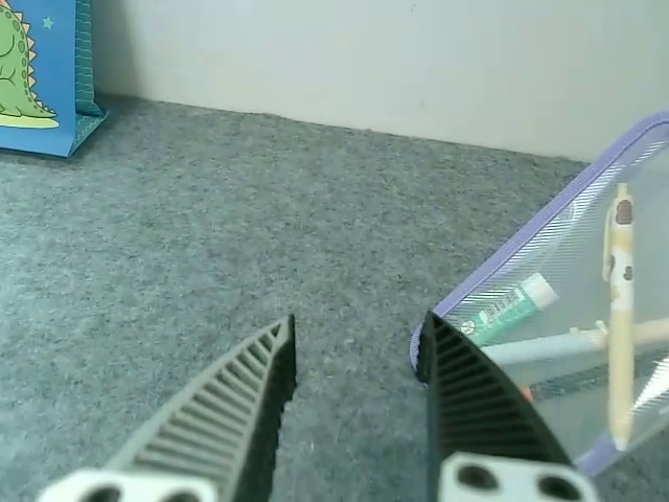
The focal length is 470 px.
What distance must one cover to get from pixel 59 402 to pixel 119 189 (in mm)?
193

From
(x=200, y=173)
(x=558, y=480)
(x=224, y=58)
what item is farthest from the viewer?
(x=224, y=58)

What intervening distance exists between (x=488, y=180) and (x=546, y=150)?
9.6cm

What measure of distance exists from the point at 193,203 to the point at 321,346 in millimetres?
175

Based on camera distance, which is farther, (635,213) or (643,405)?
(635,213)

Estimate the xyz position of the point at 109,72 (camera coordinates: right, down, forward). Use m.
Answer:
(-0.234, -0.187, 0.496)

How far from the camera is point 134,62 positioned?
487 millimetres

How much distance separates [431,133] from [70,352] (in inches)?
15.63

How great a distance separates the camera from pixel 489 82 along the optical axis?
0.472 m

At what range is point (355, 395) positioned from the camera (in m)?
0.287

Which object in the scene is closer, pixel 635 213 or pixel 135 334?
pixel 635 213

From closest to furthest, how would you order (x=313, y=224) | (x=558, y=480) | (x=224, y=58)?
(x=558, y=480), (x=313, y=224), (x=224, y=58)

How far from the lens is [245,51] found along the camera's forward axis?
47.2 cm

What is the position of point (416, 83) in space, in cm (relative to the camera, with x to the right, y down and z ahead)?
(8.4, -17.0, 48.0)

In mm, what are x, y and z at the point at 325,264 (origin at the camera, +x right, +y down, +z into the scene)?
(-6, 10, 364)

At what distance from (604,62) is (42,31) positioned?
1.645 ft

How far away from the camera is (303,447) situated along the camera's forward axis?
262 millimetres

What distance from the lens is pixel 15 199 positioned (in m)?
0.378

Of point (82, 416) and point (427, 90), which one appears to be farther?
point (427, 90)

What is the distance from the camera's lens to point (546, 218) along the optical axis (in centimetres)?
26.0

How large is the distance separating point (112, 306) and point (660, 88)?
52.5cm

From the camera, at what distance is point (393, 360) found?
1.009 feet

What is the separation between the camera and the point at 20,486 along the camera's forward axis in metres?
0.234
